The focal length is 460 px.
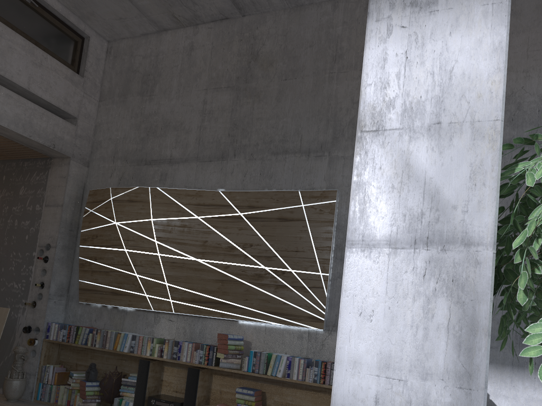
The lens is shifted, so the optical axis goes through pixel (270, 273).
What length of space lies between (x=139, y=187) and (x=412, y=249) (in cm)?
504

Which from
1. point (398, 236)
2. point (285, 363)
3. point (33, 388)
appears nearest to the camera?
point (398, 236)

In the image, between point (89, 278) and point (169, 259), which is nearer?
point (169, 259)

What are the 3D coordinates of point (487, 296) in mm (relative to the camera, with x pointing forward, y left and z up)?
(1217, -567, -62)

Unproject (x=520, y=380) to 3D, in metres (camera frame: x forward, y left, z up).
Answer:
(4.11, -2.21, -0.96)

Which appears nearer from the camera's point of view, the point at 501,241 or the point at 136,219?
the point at 501,241

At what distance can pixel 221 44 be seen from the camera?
594 cm

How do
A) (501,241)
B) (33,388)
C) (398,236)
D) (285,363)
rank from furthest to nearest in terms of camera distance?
1. (33,388)
2. (285,363)
3. (501,241)
4. (398,236)

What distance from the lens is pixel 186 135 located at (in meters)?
5.97

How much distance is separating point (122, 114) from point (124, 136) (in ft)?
1.12

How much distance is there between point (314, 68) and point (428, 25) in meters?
4.30

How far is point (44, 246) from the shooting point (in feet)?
20.5

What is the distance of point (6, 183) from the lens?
265 inches

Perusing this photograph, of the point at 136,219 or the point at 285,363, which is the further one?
the point at 136,219

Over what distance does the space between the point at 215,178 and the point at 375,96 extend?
4438 mm

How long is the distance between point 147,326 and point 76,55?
12.7ft

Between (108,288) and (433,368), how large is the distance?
17.5ft

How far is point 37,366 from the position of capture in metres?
6.00

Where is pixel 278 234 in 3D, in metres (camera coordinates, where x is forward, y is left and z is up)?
(5.22, -0.09, 0.43)

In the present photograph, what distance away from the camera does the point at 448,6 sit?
4.48ft

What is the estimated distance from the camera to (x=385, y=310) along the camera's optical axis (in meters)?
1.32

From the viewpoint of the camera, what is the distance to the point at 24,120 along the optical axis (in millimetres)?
5627

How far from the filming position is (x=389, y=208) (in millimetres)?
1352
